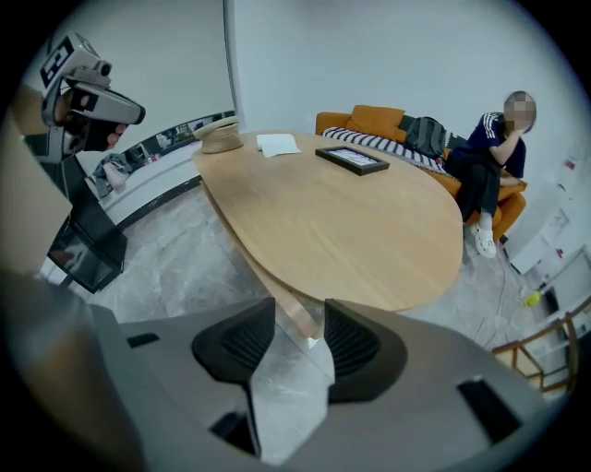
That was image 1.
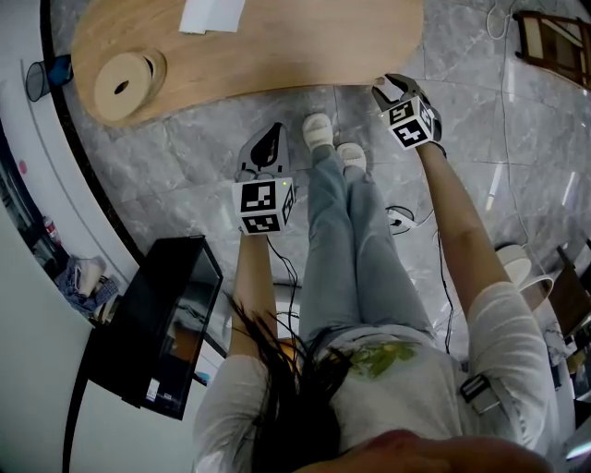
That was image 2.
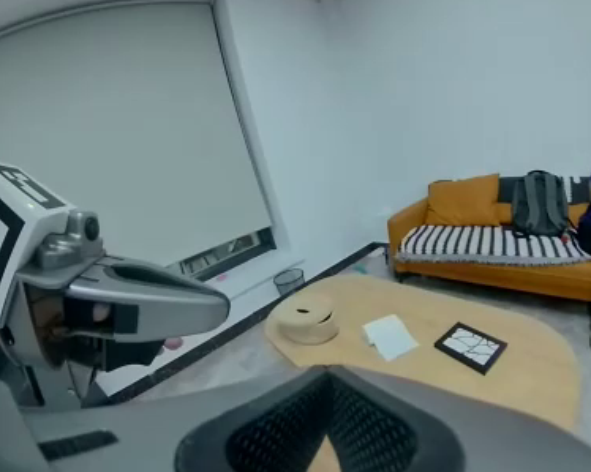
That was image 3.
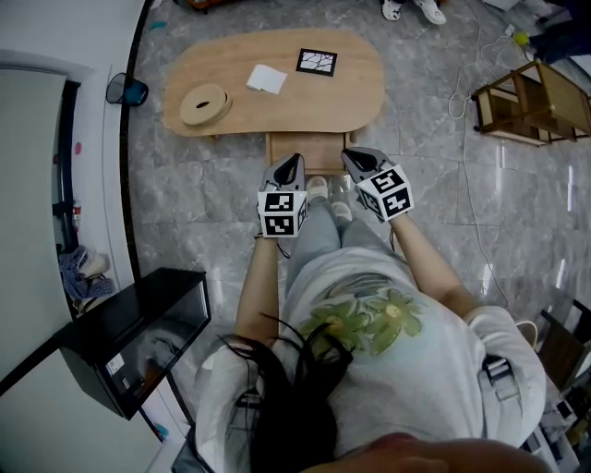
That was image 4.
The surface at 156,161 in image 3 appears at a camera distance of 143.7cm.
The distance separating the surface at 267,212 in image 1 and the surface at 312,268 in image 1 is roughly 9.6cm.
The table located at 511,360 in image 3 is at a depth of 36.9cm.
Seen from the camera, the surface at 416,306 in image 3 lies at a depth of 68.9cm.
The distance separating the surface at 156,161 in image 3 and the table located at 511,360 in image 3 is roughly 191.3cm.
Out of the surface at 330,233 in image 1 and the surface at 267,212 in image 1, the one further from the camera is the surface at 267,212 in image 1.
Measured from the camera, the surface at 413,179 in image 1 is 25.4cm away.
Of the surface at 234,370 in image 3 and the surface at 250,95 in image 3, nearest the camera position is the surface at 234,370 in image 3.
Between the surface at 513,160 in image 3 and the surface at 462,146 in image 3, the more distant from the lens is the surface at 462,146 in image 3.
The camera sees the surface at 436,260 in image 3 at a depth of 124.1cm.
